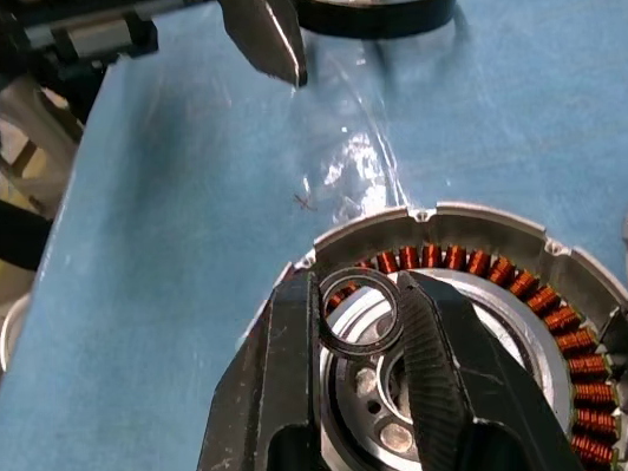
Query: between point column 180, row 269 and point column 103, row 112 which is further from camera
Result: I think point column 103, row 112.
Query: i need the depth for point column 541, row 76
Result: 199 mm, roughly.
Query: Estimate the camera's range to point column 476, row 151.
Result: Approximately 184 mm.
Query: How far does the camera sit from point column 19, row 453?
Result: Looks like 166 mm.
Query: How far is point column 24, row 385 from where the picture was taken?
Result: Maybe 182 mm.
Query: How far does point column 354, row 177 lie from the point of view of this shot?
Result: Close to 192 mm.
